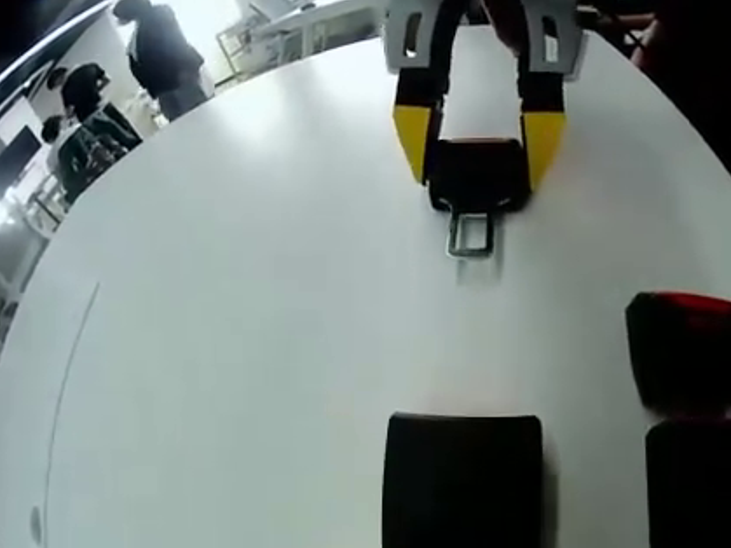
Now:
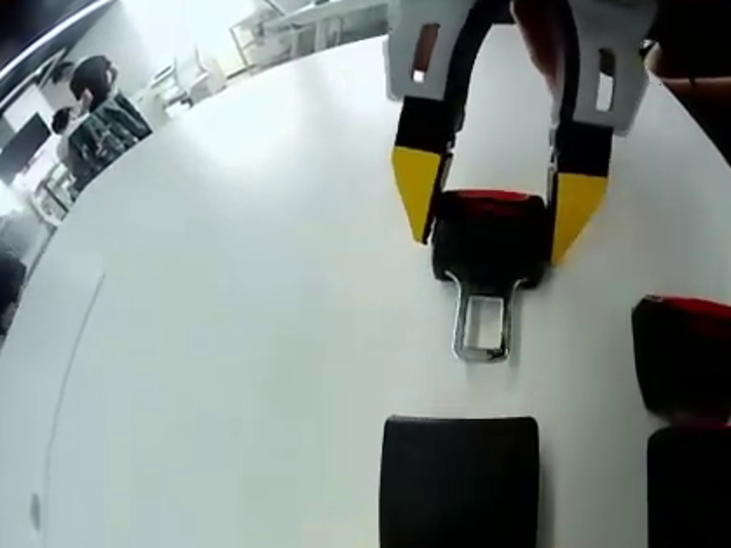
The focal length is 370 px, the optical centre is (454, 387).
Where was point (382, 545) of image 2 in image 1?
[384, 543]
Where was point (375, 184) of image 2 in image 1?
[369, 184]
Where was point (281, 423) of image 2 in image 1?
[280, 426]
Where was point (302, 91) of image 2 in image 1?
[291, 94]
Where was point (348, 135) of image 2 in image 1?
[339, 135]
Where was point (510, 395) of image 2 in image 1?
[508, 393]
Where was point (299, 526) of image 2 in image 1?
[301, 529]
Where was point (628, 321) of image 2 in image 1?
[624, 318]
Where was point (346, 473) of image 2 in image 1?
[347, 475]
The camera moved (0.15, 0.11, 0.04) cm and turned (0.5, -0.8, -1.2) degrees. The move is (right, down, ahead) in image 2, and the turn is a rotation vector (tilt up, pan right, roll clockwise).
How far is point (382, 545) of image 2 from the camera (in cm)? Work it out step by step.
Same point in image 1: (384, 543)
Lens distortion: too large to triangulate
Depth by eye ~ 10.6 cm
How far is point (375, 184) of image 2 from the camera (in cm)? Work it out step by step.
Same point in image 1: (369, 184)
Lens distortion: too large to triangulate
Depth by eye ~ 20.0 cm
